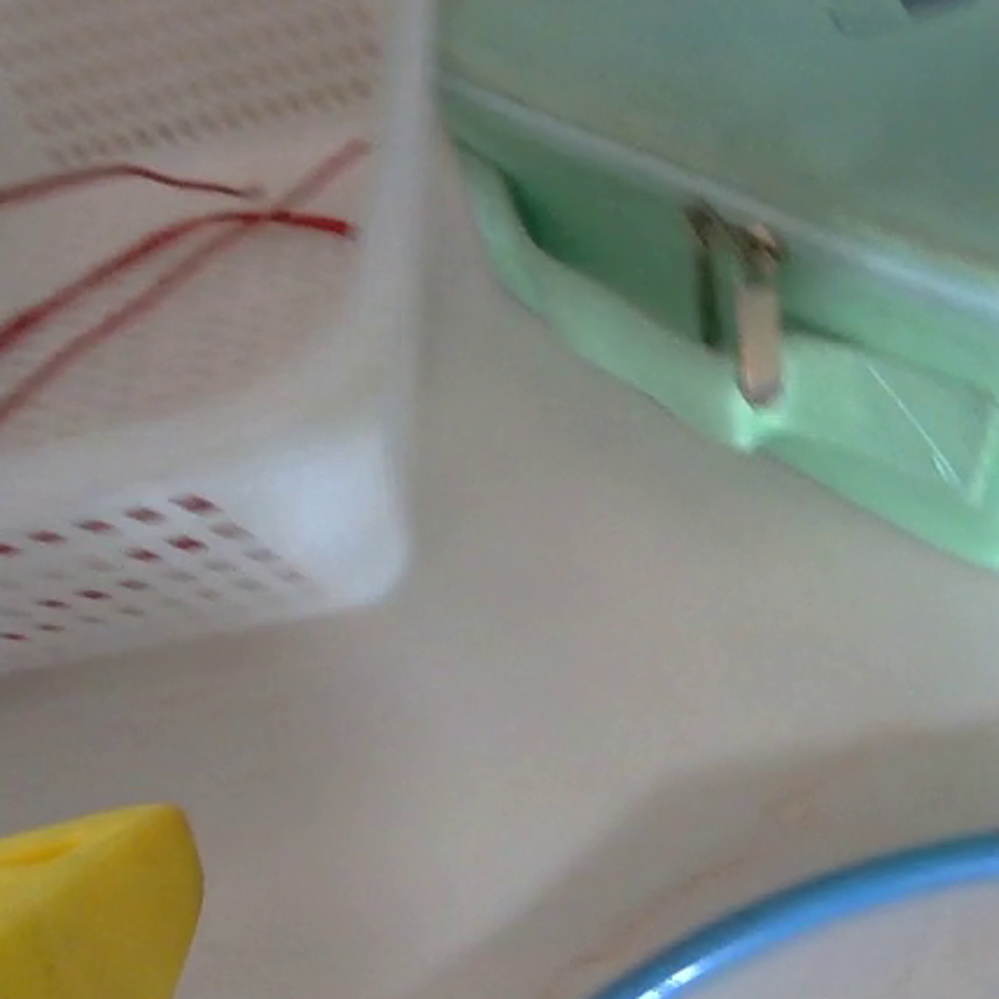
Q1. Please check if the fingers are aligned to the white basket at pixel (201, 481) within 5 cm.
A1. No

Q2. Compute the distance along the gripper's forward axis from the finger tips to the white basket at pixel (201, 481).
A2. 7.0 cm

